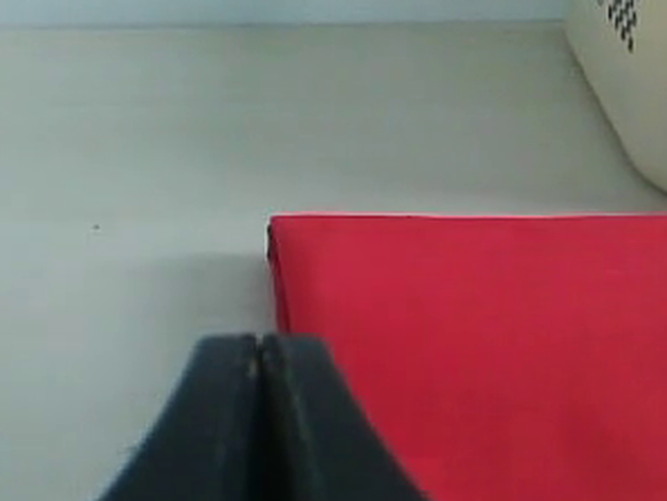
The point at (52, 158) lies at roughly 53.8 cm from the camera.
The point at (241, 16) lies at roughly 66.8 cm from the camera.
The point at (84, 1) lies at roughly 65.0 cm from the camera.
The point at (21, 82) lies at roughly 60.3 cm from the camera.
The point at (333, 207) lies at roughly 51.4 cm from the camera.
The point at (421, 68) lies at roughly 63.6 cm from the camera.
